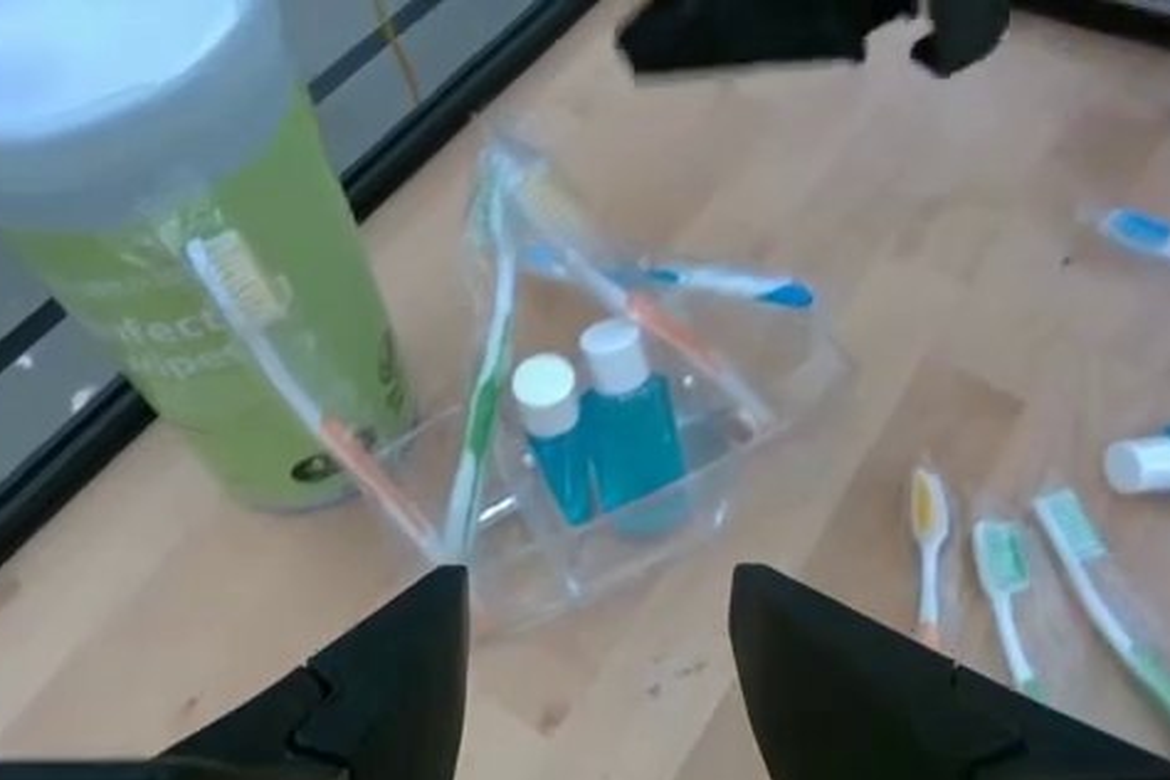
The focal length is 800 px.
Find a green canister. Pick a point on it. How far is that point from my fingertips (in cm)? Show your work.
Where the fingertips would meet: at (596, 592), depth ≈ 11.0 cm
Green canister: at (196, 294), depth ≈ 24.1 cm
Forward = object depth - fingertip depth = 24.1 - 11.0 = 13.1 cm
Right of the fingertips ≈ -10.9 cm
Down from the fingertips ≈ -6.7 cm
Distance = √(forward² + right² + down²) = √(13.1² + (-10.9)² + (-6.7)²) = 18.3 cm
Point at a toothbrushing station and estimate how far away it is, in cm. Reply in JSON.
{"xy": [652, 482], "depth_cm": 31.3}
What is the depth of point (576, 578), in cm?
34.1
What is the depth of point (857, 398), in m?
0.37
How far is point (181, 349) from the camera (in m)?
0.26
